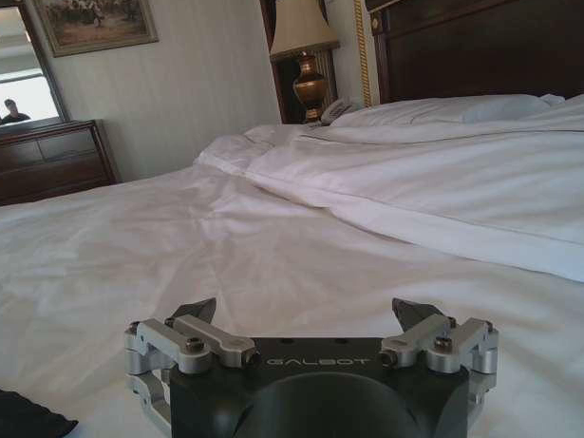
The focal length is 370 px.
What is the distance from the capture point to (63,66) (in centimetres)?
283.0

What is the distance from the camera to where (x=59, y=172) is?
2.594 m

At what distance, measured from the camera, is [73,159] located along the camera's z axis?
2606 mm

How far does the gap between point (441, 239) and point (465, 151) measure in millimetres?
128

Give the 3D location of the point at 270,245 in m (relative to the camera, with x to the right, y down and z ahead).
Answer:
(-0.033, 0.040, 0.568)

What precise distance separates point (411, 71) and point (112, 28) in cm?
243.0

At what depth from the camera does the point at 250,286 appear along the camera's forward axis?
0.473m

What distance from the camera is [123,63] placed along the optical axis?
9.764ft

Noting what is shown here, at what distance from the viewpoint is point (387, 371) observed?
12.6cm

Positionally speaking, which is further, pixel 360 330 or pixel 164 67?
pixel 164 67

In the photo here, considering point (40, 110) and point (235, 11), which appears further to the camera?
point (235, 11)

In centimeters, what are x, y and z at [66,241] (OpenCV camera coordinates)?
(-45.8, 4.6, 74.5)

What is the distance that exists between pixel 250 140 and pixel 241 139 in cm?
4.6

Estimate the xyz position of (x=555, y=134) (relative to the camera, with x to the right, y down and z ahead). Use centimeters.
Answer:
(30.0, -9.6, 42.3)

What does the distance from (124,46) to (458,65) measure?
2.611m

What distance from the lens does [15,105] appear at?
2.763 m

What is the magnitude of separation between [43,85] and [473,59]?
116.73 inches

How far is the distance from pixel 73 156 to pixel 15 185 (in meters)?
0.424

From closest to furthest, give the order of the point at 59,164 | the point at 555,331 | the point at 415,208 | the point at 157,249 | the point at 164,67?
the point at 555,331 → the point at 415,208 → the point at 157,249 → the point at 59,164 → the point at 164,67

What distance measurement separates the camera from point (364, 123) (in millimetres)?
1470

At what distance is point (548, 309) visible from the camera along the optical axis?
0.305 meters

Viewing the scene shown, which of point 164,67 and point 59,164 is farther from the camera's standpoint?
point 164,67

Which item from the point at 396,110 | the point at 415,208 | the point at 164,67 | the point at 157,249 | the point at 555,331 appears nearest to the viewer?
the point at 555,331
